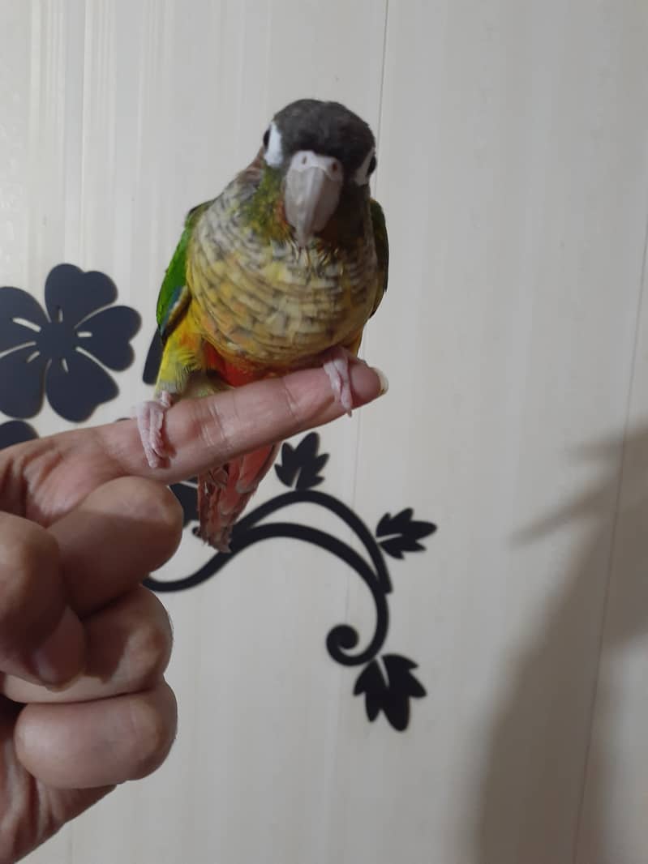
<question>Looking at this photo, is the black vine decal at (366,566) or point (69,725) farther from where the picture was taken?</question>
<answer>the black vine decal at (366,566)</answer>
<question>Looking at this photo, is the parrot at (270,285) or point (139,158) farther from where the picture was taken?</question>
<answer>point (139,158)</answer>
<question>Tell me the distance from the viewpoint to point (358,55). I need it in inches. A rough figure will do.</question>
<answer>about 12 inches</answer>
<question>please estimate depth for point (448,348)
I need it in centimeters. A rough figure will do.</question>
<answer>about 33 centimeters</answer>
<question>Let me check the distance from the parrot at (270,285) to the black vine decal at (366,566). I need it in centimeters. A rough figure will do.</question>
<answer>about 18 centimeters</answer>
